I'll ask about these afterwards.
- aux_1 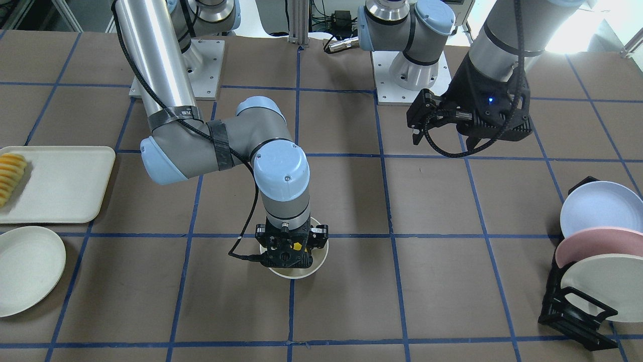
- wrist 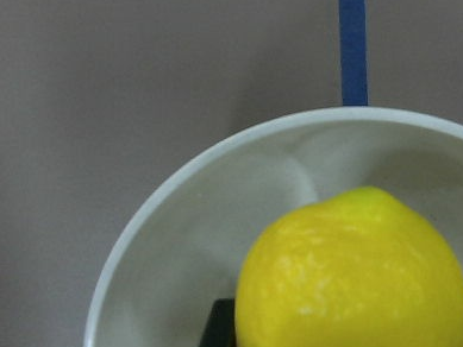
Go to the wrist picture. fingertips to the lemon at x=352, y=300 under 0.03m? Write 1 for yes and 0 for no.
0
